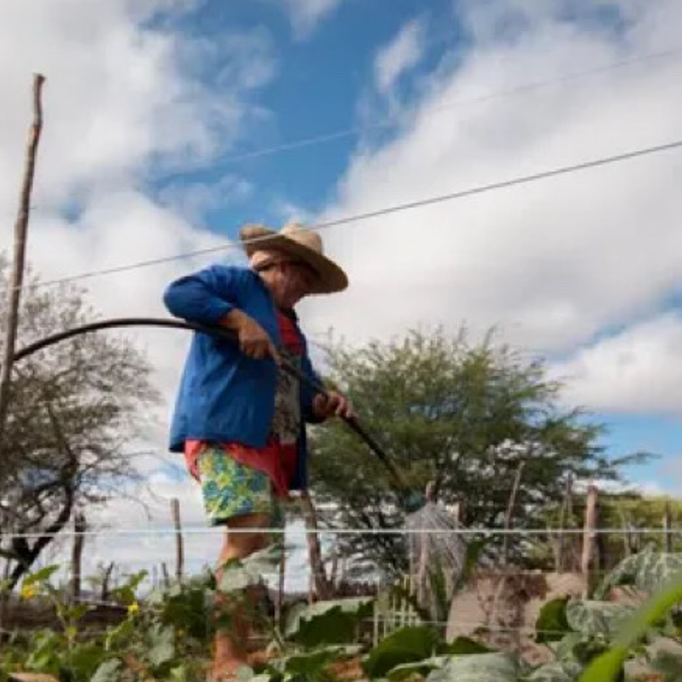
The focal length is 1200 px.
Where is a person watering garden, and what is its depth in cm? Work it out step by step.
Location: (250, 395)
Edge pixels: (225, 676), (264, 227)
Apparent size = √((264 − 225)² + (676 − 227)²) = 451 px
Real size ≈ 148.3 cm
Depth = focal length × real size / apparent size = 1200 × 148.3 / 451 = 394.6 cm
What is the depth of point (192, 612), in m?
2.746
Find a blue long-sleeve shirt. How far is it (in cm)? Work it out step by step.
Location: (227, 370)
Edge pixels: (209, 267), (291, 489)
Apparent size = √((291 − 209)² + (489 − 267)²) = 237 px
Real size ≈ 77.7 cm
Depth = focal length × real size / apparent size = 1200 × 77.7 / 237 = 393.4 cm
